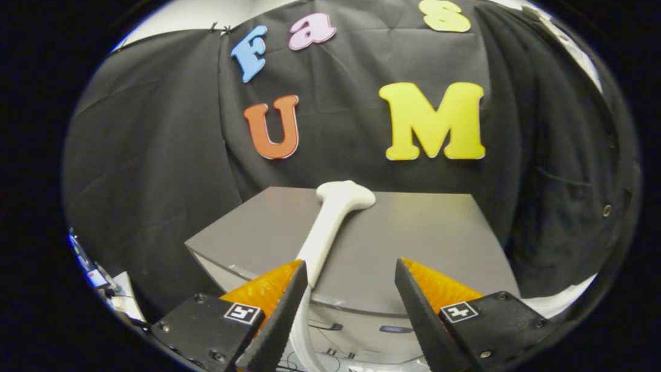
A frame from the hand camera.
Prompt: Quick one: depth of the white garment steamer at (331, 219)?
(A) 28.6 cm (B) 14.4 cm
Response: (A)

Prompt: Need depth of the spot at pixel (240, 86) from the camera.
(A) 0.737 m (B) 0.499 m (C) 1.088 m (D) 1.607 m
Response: (A)

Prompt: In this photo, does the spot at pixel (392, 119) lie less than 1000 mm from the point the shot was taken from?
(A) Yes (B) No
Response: (A)

